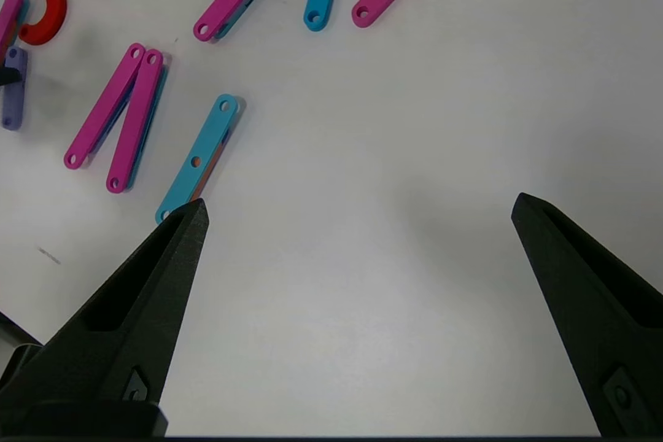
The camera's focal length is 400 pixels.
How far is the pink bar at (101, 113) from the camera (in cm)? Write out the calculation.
Real size ≈ 12.8 cm
Opposite edges: (69, 168), (142, 46)
Size in the image = √((142 - 69)² + (168 - 46)²) = 142 px
Depth = focal length × real size / size in the image = 400 × 12.8 / 142 = 36.1 cm
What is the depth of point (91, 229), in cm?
35.8
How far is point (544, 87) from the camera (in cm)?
25.9
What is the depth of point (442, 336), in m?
0.259
